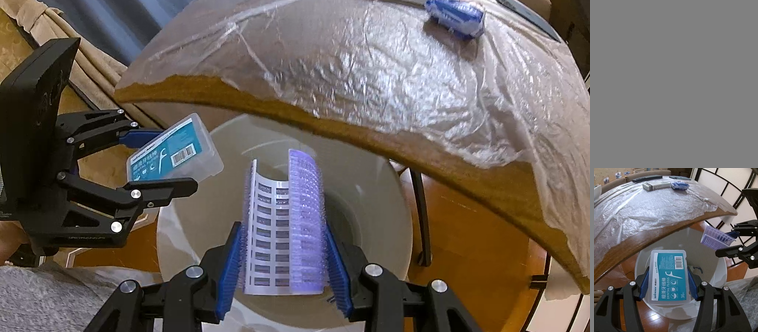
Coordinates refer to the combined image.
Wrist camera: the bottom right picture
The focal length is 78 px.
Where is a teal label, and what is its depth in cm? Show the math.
Position in the image: (669, 277)
Endpoints: (652, 276), (685, 277)
Span in pixels = sqrt((685 - 652)^2 + (277 - 276)^2) = 33 px
Physical span: about 4.0 cm
Depth = focal length * physical span / span in pixels = 78 * 4.0 / 33 = 9.5 cm
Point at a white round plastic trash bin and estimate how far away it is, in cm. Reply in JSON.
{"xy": [721, 268], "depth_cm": 21.6}
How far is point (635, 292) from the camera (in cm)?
6.4
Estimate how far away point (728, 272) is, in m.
0.94
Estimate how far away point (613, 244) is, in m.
0.11
